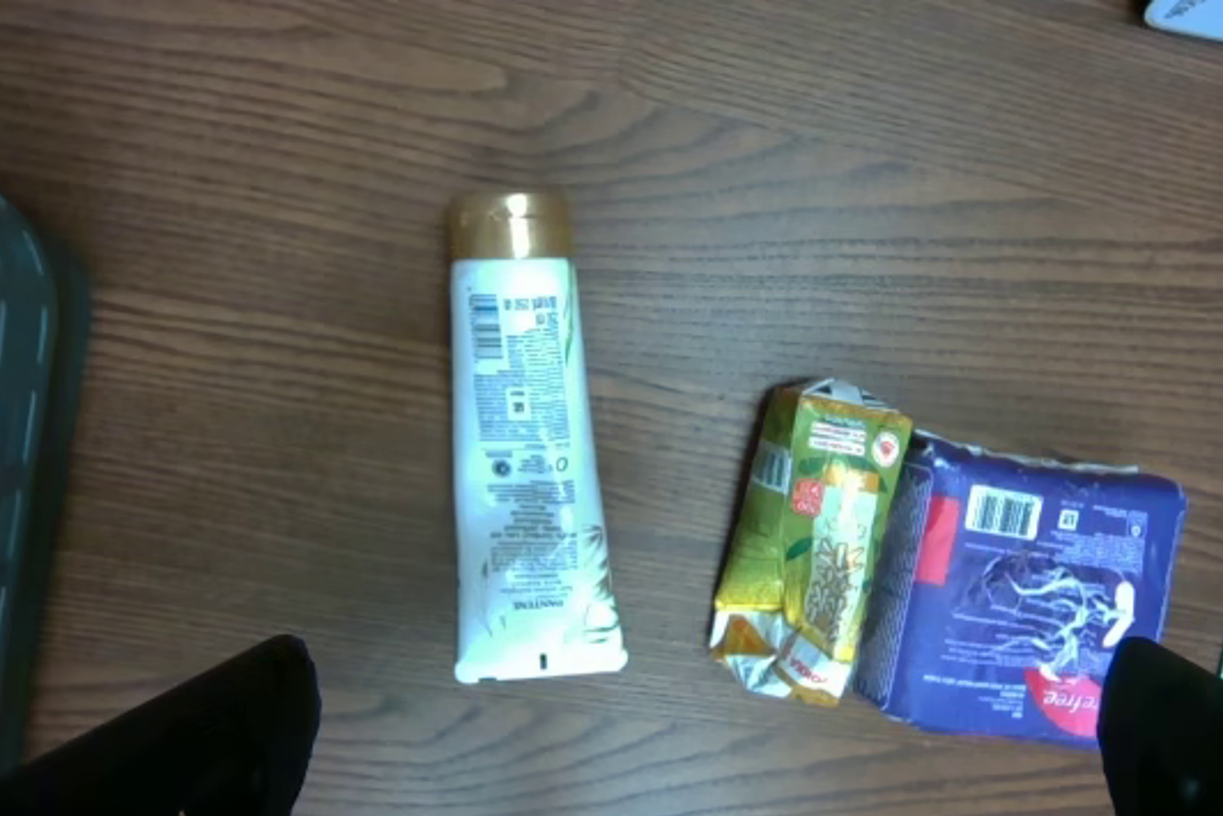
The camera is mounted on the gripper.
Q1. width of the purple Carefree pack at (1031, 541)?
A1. 13.0 cm, roughly.

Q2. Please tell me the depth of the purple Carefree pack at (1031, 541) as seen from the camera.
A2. 31.6 cm from the camera.

